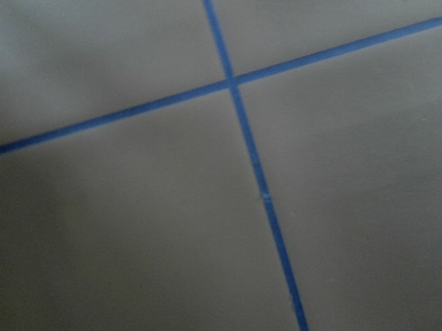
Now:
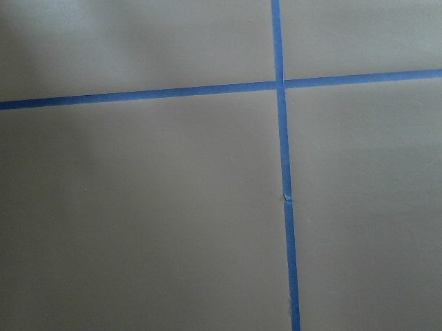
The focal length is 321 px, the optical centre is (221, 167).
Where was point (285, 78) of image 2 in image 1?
[235, 74]
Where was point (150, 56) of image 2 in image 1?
[90, 81]
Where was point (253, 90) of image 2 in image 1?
[206, 94]
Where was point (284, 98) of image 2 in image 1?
[239, 96]
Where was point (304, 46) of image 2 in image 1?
[248, 36]
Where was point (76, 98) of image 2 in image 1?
[24, 143]
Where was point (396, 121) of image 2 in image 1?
[358, 94]
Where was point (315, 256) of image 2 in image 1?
[305, 249]
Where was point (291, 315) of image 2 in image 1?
[294, 312]
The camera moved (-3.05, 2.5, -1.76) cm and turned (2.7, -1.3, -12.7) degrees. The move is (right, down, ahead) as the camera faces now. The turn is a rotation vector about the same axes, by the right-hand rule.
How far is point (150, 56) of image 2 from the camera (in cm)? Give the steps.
Match in image 1: (90, 81)
Lens distortion: small
Corrected for the turn = (90, 81) rotated by (-2.7, 1.3, 12.7) degrees = (120, 72)
Disparity in x = 120 - 150 = -30 px
Pixels from centre = 120 - 221 = -101 px
Depth = (focal length × move right - pixels from centre × move ahead) / disparity = (321 × (-3.05) - (-101) × (-1.76)) / (-30) = (-979.05 - 177.76) / (-30) = -1156.81 / (-30) = 38.6 cm
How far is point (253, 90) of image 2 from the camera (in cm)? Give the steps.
Match in image 1: (206, 94)
Lens distortion: small
Corrected for the turn = (206, 94) rotated by (-2.7, 1.3, 12.7) degrees = (228, 109)
Disparity in x = 228 - 253 = -25 px
Pixels from centre = 228 - 221 = 7 px
Depth = (focal length × move right - pixels from centre × move ahead) / disparity = (321 × (-3.05) - 7 × (-1.76)) / (-25) = (-979.05 - (-12.32)) / (-25) = -966.73 / (-25) = 38.7 cm
